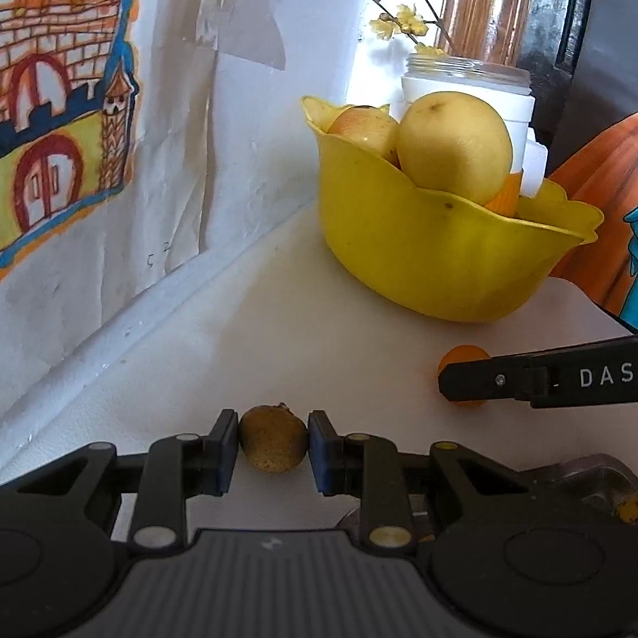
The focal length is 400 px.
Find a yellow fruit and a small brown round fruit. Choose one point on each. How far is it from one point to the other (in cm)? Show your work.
Yellow fruit: at (366, 125), depth ~ 21.2 cm
Small brown round fruit: at (273, 438), depth ~ 14.0 cm
Gap in the image plane ~ 16.7 cm
Depth gap = 21.2 - 14.0 = 7.2 cm
Total distance = sqrt(gap in the image plane**2 + depth gap**2) = sqrt(16.7**2 + 7.2**2) = 18.2 cm
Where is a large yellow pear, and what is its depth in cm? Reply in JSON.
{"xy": [453, 140], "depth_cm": 14.1}
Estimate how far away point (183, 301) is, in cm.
22.0
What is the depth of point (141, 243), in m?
0.165
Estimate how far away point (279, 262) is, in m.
0.265
